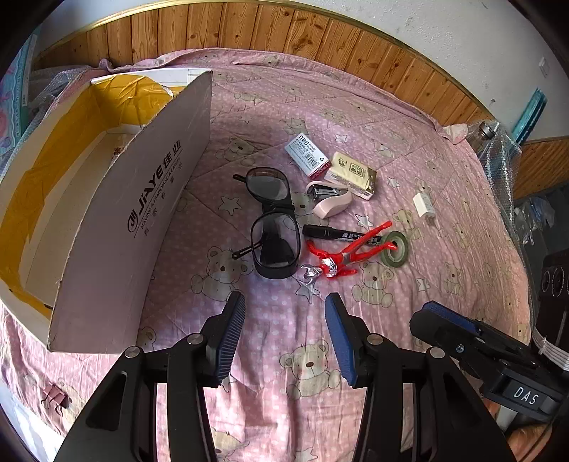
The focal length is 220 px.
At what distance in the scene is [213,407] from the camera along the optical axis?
0.487ft

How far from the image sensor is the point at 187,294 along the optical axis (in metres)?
0.20

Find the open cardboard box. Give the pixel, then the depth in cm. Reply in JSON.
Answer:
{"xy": [142, 213], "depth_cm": 15.4}

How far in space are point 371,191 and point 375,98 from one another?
17.80 inches

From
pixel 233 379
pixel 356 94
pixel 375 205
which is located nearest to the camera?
pixel 233 379

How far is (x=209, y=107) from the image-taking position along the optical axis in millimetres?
235

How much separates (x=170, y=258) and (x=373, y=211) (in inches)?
10.83

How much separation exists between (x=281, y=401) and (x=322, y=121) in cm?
43.5

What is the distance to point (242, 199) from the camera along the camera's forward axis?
25.8cm

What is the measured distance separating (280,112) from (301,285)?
0.33 metres

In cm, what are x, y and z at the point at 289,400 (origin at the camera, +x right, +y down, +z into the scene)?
(0.5, 15.0, 16.6)

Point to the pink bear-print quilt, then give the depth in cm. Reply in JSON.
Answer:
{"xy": [445, 284], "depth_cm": 27.2}

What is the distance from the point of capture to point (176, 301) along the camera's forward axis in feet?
0.62

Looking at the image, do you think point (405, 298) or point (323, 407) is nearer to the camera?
point (323, 407)

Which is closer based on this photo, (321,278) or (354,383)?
(354,383)

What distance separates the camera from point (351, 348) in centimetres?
7.3

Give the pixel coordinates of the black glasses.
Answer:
[272, 220]

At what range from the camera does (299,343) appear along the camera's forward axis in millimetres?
199

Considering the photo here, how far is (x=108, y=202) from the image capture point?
10.3 cm

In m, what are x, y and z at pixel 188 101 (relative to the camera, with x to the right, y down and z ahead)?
(-0.096, -0.140, 0.171)
